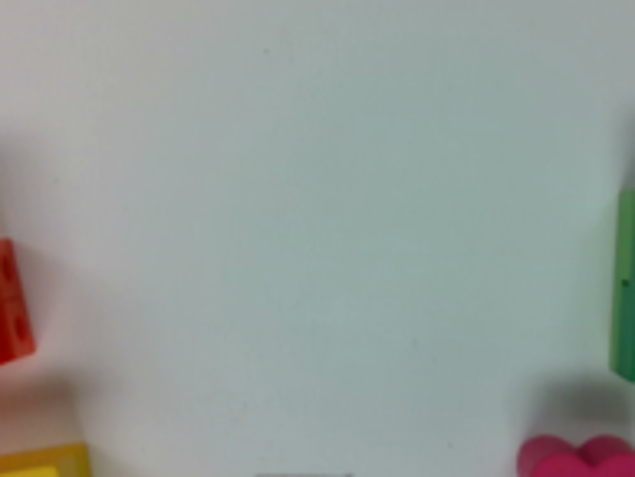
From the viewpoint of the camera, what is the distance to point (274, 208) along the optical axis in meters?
0.330

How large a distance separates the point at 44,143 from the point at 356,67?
0.103 meters

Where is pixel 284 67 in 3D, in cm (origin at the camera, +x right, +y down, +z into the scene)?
(-1.0, -5.5, 32.8)

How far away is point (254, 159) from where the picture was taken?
0.329 meters

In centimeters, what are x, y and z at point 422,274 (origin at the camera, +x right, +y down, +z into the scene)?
(3.4, 1.2, 32.8)

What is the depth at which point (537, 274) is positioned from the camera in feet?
1.070

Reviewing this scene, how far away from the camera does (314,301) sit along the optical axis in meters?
0.330

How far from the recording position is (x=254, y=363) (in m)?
0.332

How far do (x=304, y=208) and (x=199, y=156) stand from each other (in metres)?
0.038

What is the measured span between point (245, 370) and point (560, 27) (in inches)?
5.97

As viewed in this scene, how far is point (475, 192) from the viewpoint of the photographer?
1.070 feet

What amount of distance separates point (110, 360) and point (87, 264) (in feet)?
0.104

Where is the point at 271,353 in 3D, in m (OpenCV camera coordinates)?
(-0.015, 0.038, 0.332)

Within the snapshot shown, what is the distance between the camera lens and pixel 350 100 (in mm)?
327

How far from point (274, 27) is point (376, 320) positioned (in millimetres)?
100

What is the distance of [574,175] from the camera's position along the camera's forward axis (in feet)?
1.064

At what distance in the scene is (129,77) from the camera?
33.1cm

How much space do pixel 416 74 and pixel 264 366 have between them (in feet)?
0.352
